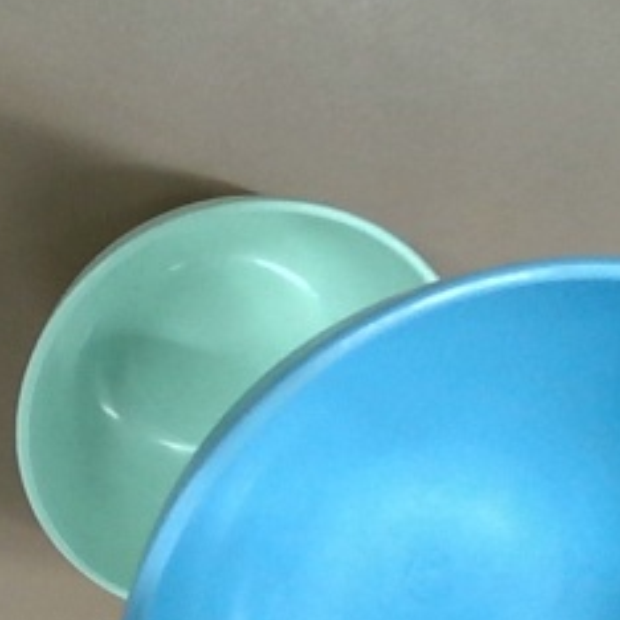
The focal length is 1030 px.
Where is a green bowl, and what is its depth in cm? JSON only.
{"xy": [200, 298], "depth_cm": 33.3}
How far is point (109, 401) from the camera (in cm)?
33.8
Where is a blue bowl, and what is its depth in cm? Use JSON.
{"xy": [578, 549], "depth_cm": 18.7}
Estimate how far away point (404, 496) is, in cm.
18.5
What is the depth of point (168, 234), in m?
0.30
